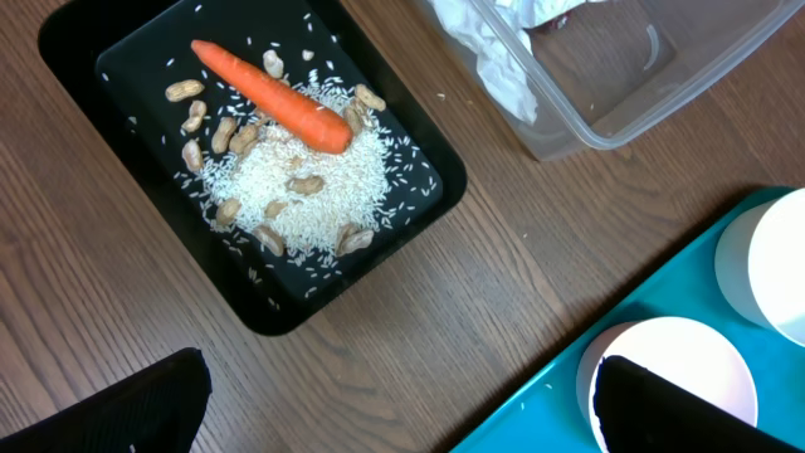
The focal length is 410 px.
Question: Would you disagree or agree with calling it a mistake to say the carrot is right of the gripper from the camera's view?
Answer: agree

Question: Were the carrot dragged directly toward the gripper, would it drift left or right in this view?
Answer: right

